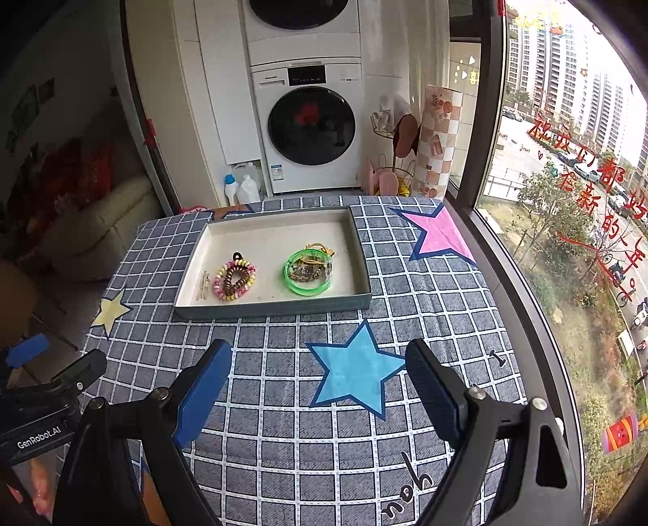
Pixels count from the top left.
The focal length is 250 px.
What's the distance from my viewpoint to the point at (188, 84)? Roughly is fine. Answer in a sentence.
The distance between the camera and the point at (188, 84) comes out to 78 cm.
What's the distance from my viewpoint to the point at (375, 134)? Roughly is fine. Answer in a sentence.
The distance between the camera and the point at (375, 134) comes out to 127 cm.
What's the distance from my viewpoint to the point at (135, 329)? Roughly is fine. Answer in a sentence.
The distance between the camera and the point at (135, 329) comes out to 35 cm.
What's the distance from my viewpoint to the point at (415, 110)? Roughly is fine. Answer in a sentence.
The distance between the camera and the point at (415, 110) comes out to 111 cm.
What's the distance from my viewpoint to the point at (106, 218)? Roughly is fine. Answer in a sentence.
The distance between the camera and the point at (106, 218) comes out to 83 cm.
